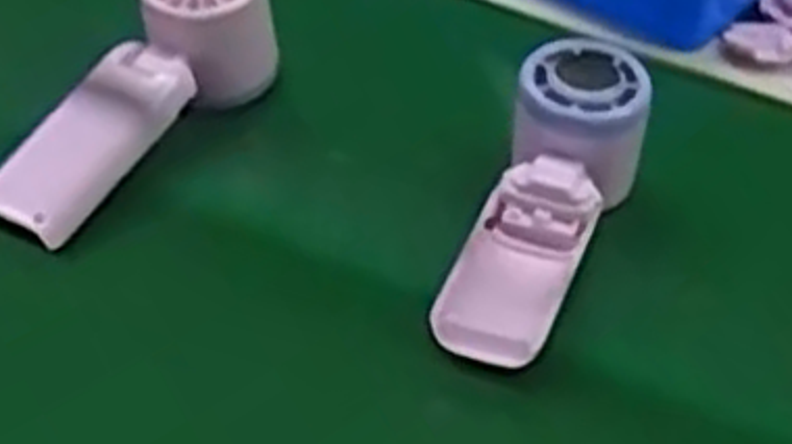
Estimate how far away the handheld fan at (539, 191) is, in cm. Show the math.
Endpoints: (608, 41), (488, 366)
Actual size ≈ 14.3 cm
Size in the image = √((608 − 488)² + (366 − 41)²) = 346 px
Focal length ≈ 1410 px
Depth = focal length × actual size / size in the image = 1410 × 14.3 / 346 = 58.3 cm
